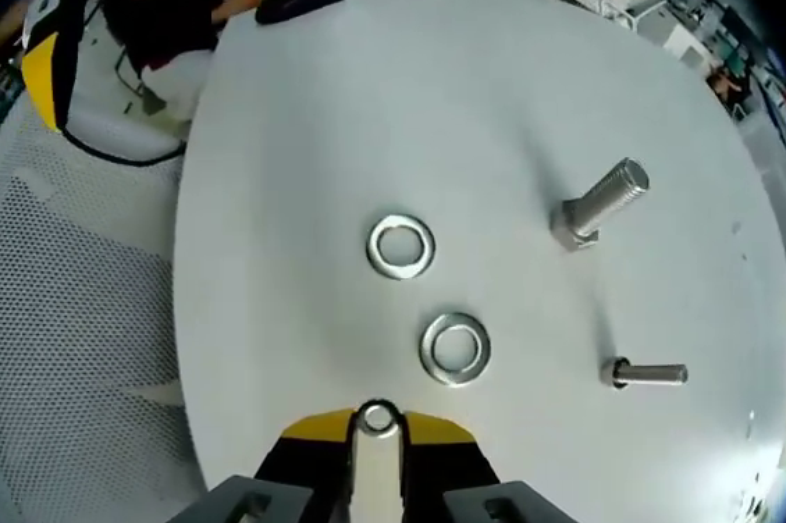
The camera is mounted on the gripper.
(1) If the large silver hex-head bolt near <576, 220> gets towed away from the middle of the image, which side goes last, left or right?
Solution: left
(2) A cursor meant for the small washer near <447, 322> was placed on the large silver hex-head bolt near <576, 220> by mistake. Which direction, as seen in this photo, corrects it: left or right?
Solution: left
